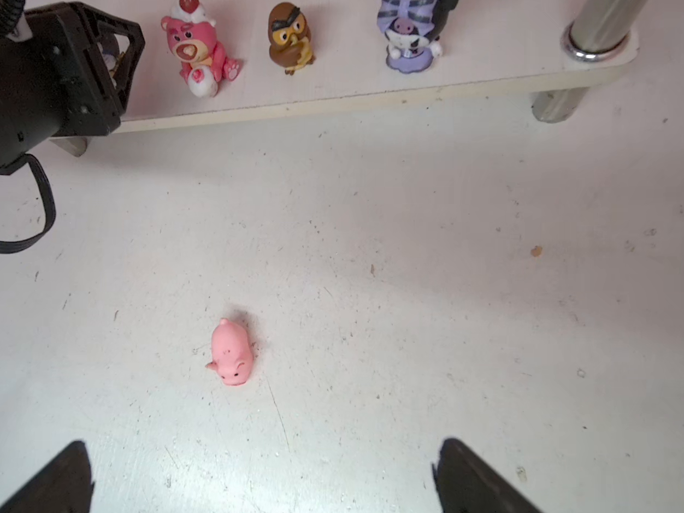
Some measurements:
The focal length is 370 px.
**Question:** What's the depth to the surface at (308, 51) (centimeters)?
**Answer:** about 27.0 centimeters

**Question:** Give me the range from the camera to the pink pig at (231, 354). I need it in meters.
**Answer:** about 0.281 meters

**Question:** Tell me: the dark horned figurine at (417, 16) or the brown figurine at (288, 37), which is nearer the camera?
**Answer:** the dark horned figurine

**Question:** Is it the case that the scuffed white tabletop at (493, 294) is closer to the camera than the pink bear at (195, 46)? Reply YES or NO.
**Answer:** NO

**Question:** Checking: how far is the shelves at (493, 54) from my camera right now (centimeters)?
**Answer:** about 26.4 centimeters

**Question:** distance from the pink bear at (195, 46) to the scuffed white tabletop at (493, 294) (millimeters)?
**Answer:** about 275 millimeters

